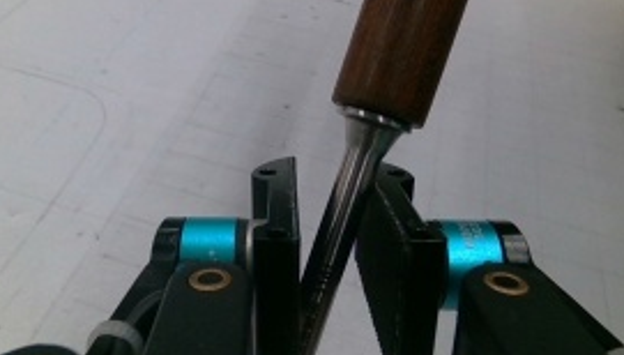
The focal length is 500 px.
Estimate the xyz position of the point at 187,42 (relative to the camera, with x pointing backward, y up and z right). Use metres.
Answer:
(-0.279, 0.076, -0.071)

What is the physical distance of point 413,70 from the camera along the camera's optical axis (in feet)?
0.273

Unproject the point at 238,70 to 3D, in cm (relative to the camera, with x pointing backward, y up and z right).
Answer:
(-26.8, 5.8, -4.0)

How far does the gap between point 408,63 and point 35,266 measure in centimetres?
16.3

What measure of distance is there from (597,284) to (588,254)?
1.4cm

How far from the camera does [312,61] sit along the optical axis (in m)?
0.282

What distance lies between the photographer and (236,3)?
31.2cm

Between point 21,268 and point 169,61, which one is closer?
point 21,268

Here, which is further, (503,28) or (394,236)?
(503,28)

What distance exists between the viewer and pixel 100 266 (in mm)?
184

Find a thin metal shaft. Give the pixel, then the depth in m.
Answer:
(341, 197), 0.091 m

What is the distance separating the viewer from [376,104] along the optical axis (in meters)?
0.084

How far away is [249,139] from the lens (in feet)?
0.776

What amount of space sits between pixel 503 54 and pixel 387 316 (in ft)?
0.870

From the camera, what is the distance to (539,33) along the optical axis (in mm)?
331

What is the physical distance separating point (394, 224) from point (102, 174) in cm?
16.6

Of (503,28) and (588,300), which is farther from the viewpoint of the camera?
(503,28)

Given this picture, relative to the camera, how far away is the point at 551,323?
64 mm

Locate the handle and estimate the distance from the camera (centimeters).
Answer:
[413, 5], 8.1 centimeters
